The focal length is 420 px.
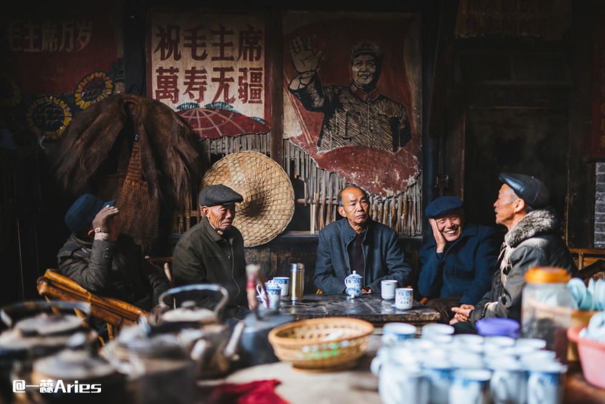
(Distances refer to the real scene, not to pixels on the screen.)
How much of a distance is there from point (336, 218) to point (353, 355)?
133 inches

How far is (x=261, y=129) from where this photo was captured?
15.6 feet

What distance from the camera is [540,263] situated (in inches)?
97.0

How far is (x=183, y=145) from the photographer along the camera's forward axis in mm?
4406

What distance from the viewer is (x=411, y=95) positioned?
4.85 m

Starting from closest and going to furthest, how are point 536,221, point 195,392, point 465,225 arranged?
point 195,392
point 536,221
point 465,225

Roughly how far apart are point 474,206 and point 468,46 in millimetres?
2034

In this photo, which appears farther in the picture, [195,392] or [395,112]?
[395,112]

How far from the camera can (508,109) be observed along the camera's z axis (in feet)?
16.9

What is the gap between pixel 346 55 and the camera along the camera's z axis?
15.7 feet

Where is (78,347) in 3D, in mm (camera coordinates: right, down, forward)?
(-721, 469, 1345)

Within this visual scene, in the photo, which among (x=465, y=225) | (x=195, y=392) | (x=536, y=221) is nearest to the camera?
(x=195, y=392)

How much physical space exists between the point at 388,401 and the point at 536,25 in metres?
4.89

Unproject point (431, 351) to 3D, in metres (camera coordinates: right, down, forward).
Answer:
(0.44, 0.52, 1.45)

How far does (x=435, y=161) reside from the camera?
479 cm

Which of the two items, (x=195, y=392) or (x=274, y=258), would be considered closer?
(x=195, y=392)

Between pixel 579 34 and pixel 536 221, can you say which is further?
pixel 579 34

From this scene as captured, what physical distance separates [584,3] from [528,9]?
0.62 meters

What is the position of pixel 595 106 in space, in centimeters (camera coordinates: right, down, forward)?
(330, -108, 472)

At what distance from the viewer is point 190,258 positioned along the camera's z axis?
3361mm

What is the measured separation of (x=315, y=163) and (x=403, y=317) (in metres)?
2.44

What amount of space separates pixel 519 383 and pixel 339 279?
275 centimetres

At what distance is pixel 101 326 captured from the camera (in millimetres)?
3152
